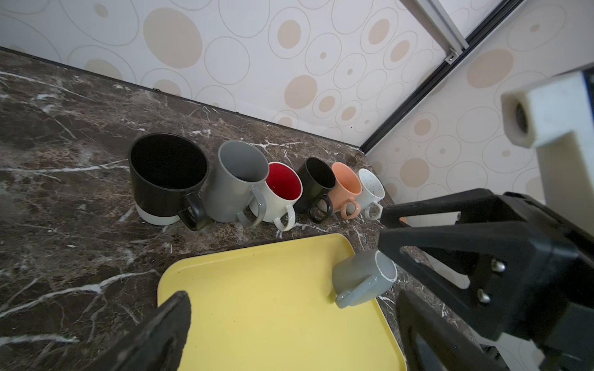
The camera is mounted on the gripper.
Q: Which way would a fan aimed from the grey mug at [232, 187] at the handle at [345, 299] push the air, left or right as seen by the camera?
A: right
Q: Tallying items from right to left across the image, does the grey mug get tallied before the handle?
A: no
